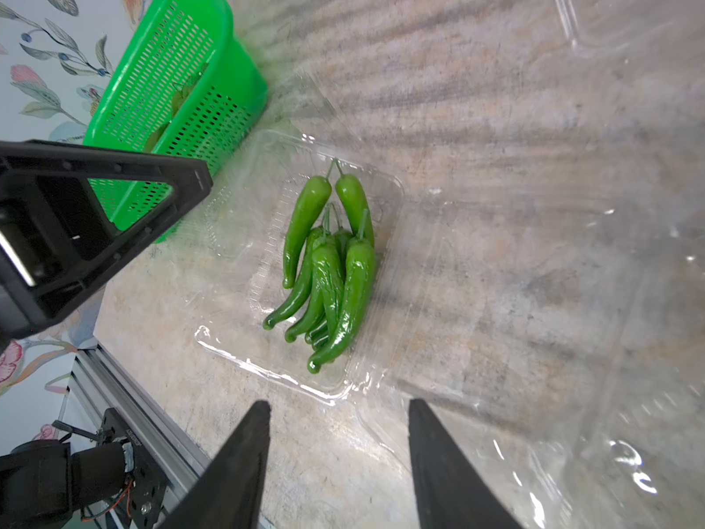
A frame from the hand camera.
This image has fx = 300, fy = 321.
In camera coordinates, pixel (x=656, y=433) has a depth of 7in.
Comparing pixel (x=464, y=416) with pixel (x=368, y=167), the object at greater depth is pixel (x=368, y=167).
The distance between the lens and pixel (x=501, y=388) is 8in.
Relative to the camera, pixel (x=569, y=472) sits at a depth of 7in.
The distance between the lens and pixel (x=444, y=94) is 11in.
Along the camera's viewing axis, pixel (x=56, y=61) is 19in out.
